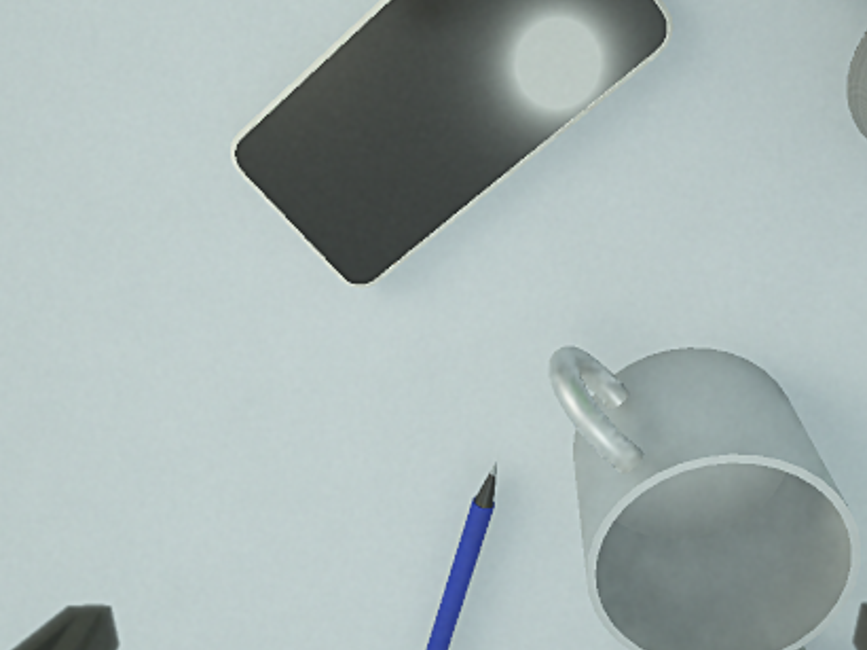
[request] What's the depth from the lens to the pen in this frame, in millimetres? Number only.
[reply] 396
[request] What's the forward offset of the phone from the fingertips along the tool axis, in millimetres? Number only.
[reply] 244
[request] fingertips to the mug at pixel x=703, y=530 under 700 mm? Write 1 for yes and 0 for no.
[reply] 1
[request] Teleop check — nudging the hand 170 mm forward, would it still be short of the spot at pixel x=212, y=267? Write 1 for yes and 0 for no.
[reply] 1
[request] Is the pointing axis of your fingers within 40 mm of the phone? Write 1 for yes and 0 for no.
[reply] 1
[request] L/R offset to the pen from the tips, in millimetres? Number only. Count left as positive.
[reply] 12
